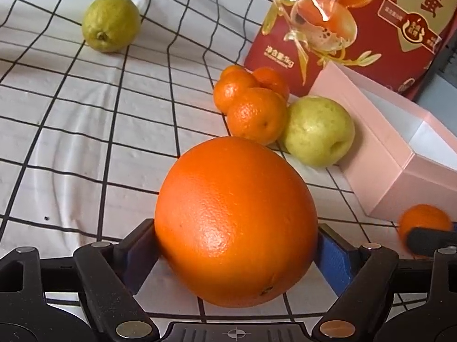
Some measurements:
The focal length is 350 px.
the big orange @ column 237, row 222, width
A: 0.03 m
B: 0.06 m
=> B
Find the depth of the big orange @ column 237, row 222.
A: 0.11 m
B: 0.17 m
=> A
